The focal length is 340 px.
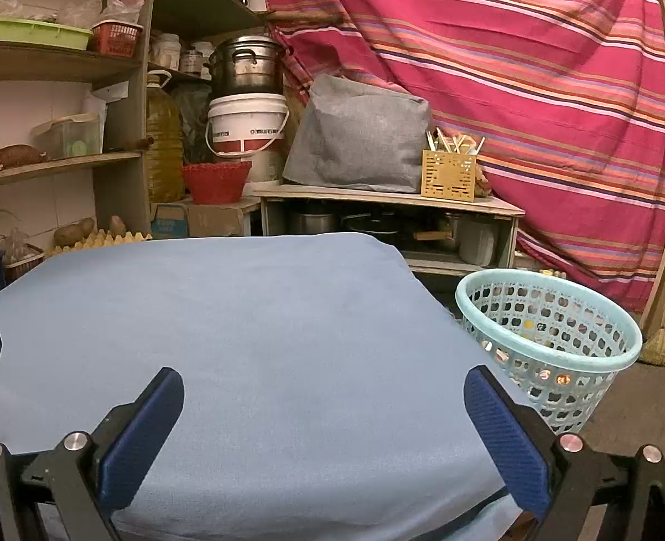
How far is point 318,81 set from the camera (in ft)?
3.314

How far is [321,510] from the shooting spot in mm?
158

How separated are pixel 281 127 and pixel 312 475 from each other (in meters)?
1.195

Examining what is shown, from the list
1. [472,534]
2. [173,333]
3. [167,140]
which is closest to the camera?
[472,534]

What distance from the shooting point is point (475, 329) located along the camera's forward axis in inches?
12.82

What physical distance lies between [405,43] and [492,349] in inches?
46.31

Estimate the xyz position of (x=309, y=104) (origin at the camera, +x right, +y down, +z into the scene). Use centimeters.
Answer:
(-7.3, -55.1, 104.6)

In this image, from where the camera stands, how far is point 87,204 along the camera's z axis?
3.088 feet

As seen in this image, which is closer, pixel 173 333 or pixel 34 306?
pixel 173 333

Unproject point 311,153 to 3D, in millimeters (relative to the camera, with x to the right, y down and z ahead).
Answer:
(-68, -398, 1113)

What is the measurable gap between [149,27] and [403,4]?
910 millimetres

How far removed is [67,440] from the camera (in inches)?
2.26

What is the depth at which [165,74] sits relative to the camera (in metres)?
0.977

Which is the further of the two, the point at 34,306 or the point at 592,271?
the point at 592,271

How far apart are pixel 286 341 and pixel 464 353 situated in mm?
166

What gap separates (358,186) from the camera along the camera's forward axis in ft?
3.350

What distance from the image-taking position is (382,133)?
0.930 meters
